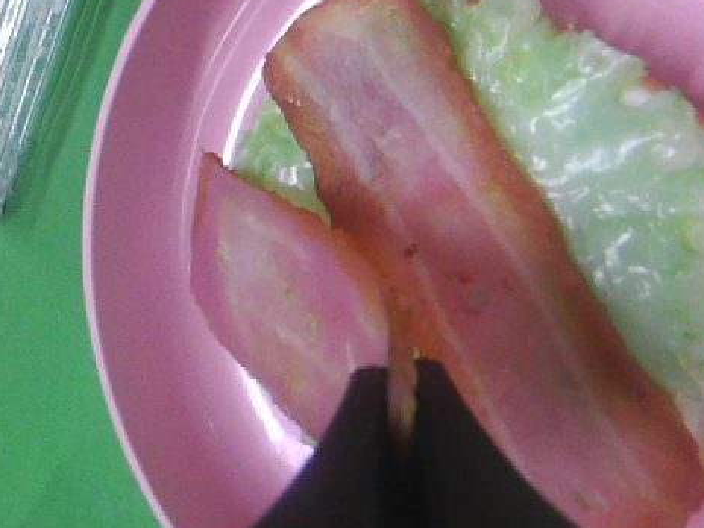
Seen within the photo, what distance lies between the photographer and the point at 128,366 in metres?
0.209

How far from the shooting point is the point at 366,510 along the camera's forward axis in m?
0.080

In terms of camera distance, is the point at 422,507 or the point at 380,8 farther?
the point at 380,8

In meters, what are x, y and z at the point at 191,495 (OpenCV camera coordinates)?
(-0.042, 0.061, 0.208)

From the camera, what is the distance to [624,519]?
0.143 m

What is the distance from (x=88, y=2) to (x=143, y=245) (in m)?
0.088

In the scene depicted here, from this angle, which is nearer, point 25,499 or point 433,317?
point 433,317

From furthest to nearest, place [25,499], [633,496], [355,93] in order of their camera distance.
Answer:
[25,499] > [355,93] > [633,496]

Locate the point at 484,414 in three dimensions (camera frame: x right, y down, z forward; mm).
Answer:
(27, 31, 157)

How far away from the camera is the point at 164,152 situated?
20.8 centimetres

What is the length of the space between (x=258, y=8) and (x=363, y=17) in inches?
1.72

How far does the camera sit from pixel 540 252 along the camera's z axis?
14.9cm

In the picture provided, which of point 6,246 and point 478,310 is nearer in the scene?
point 478,310

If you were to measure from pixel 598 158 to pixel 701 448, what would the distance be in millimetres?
60

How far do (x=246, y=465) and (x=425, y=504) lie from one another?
13.4 cm

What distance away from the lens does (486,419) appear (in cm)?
15.7

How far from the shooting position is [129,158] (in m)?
0.204

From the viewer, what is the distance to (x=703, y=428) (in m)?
0.146

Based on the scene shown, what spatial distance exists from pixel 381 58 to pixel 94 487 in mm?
187

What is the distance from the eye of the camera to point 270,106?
181mm

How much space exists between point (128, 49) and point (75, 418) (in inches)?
5.42

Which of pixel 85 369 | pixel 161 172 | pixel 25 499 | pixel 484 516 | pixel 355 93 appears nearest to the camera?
pixel 484 516

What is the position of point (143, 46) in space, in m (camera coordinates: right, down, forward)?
(-0.053, -0.055, 0.193)
